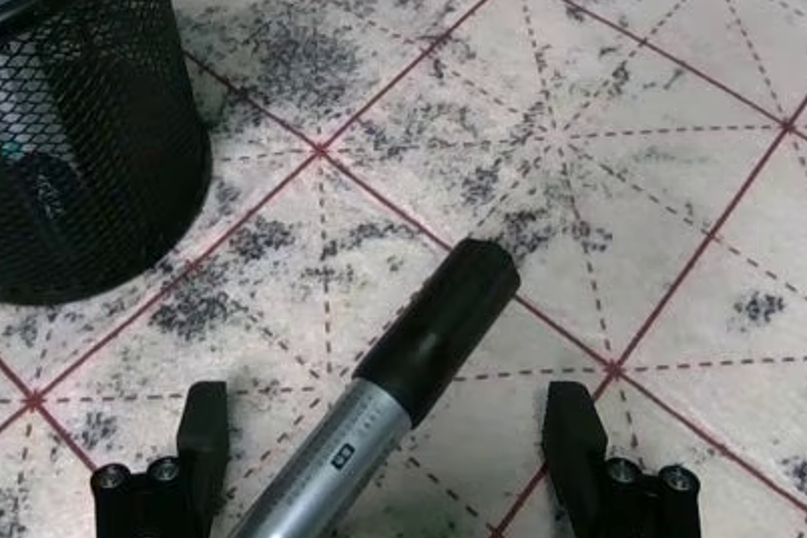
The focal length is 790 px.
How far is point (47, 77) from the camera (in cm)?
15.4
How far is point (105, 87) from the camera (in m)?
0.17
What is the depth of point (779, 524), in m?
0.17
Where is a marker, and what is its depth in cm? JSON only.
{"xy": [410, 366], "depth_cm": 18.1}
